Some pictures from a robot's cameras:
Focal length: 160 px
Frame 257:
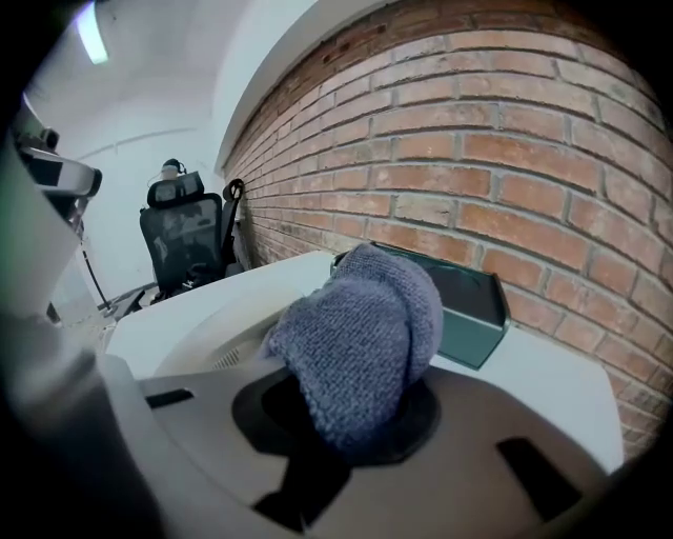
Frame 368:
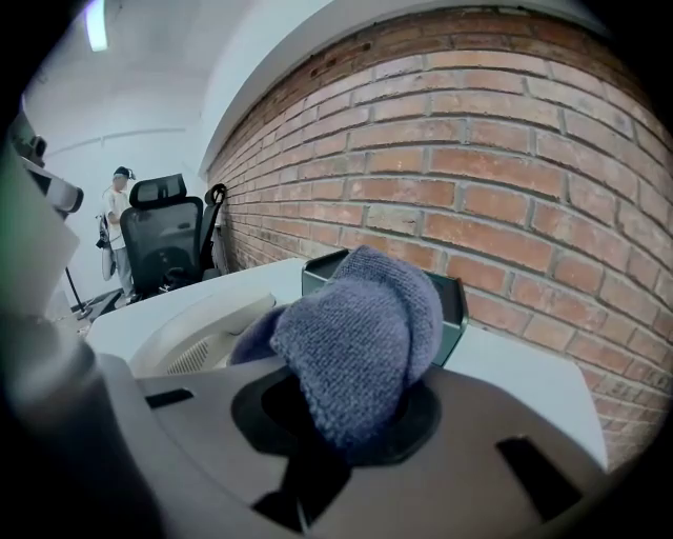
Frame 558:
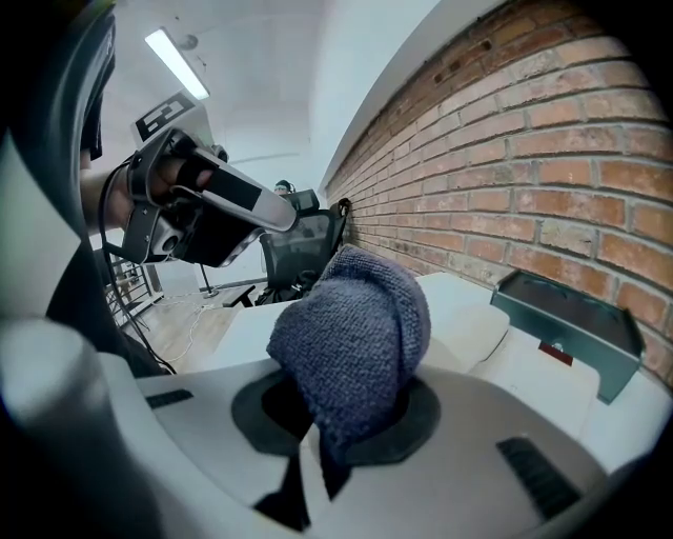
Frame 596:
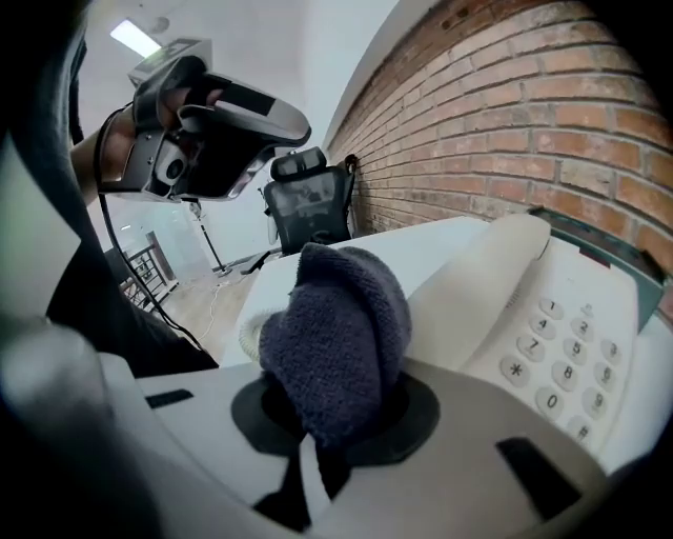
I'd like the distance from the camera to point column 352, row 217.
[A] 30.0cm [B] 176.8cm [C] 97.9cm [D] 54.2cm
B

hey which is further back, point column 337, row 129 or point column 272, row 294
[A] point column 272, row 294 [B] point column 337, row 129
B

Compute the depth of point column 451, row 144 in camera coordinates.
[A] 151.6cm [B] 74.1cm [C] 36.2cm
C

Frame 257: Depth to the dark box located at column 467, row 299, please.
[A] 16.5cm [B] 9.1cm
A

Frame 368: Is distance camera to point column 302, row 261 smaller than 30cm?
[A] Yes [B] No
B

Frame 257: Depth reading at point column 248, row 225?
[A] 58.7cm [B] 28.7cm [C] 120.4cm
C

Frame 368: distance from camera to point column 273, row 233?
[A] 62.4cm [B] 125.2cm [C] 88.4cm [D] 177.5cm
A

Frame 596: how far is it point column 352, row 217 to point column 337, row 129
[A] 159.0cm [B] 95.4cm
B

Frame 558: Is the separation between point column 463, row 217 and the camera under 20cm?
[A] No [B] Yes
A

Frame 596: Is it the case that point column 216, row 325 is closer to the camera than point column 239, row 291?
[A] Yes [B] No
A

